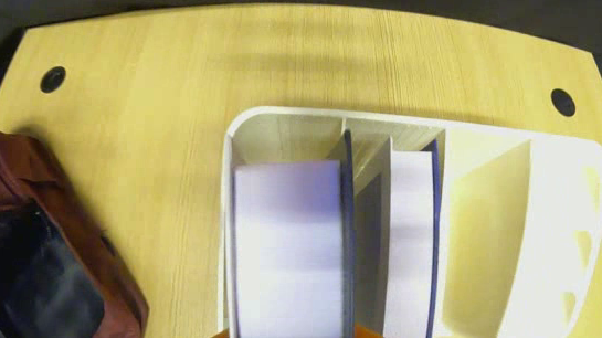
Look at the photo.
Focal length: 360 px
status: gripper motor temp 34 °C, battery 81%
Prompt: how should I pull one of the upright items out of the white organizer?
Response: Grip it by its exposed top edge and lift straight up so it doesn't catch on the dividers.

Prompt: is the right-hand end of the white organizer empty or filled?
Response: The compartments at that end look empty.

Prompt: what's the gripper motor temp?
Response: 34 °C

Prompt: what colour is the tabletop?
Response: It's a light yellowish wood colour.

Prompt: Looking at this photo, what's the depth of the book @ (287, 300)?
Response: About 0.102 m.

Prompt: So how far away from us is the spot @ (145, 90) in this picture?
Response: About 0.449 m.

